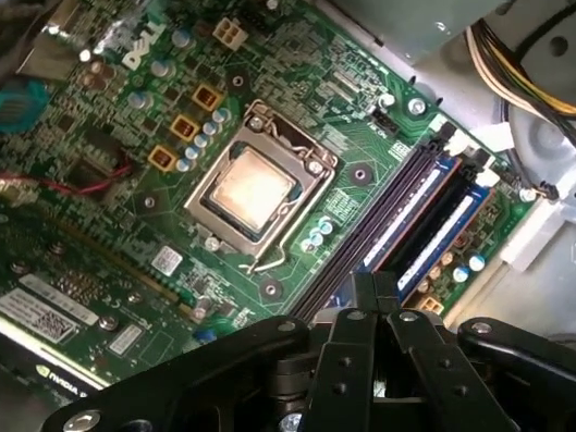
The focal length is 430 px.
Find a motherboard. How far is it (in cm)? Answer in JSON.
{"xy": [316, 116], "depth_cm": 21.1}
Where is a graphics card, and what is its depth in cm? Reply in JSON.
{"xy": [56, 300], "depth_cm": 16.5}
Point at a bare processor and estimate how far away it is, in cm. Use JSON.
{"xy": [252, 186], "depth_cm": 20.9}
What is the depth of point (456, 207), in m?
0.197
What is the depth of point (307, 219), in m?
0.217
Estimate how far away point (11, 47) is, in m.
0.151
